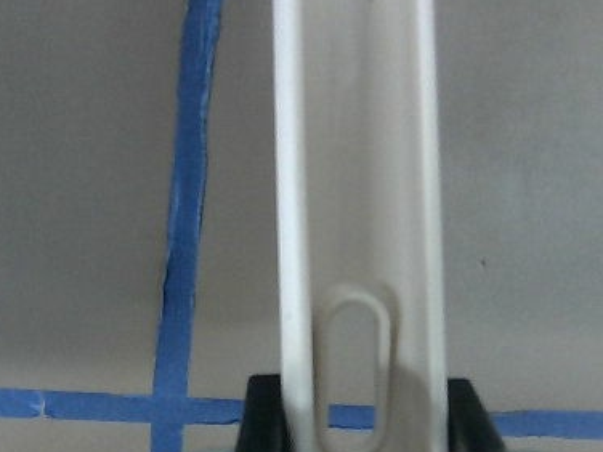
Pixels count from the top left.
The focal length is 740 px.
Seen from the camera, of the surface at [546, 32] and the surface at [363, 130] the further one is the surface at [546, 32].
The surface at [199, 419] appears at a camera distance of 8.9 in.
Between the surface at [363, 130] and the surface at [55, 383], the distance is 4.9 in.
The surface at [546, 32] and the surface at [199, 419] sit about 6.2 in from each other.
